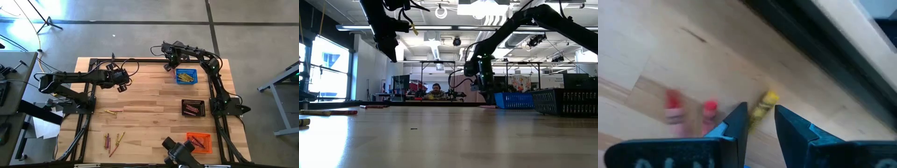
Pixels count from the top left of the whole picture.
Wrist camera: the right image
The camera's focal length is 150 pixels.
Measured from the fingertips, the single yellow crayon at (764, 103) is 0.4 cm away.
